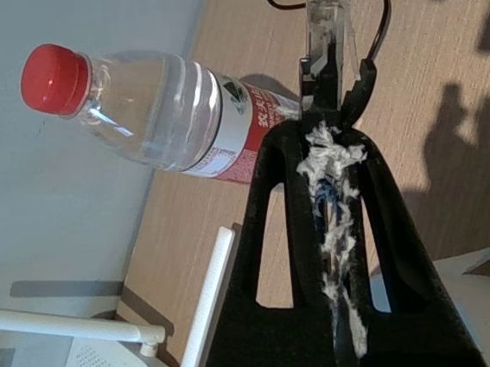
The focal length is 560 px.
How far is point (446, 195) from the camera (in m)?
0.34
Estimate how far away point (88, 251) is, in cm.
50.3
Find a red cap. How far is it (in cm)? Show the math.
Position in the image: (54, 72)
Opposite edges: (23, 70), (87, 91)
Span in the image = √((87 − 23)² + (91 − 70)²) = 67 px
Actual span ≈ 3.2 cm
Depth = focal length × actual span / span in the image = 560 × 3.2 / 67 = 26.7 cm
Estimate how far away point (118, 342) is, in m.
0.47
